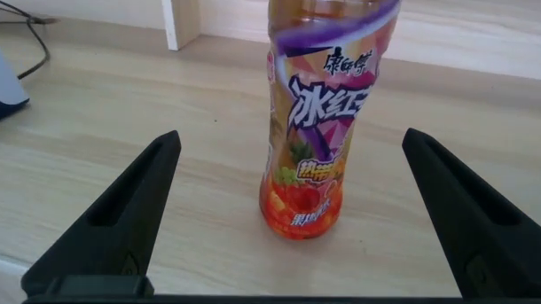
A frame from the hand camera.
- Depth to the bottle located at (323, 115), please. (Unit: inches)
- Around 5.4 in.
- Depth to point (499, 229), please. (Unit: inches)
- Around 2.9 in.
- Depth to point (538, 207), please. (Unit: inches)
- Around 10.5 in.
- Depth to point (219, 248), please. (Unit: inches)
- Around 8.5 in.
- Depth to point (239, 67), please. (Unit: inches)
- Around 18.2 in.
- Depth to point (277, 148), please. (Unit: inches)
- Around 6.8 in.
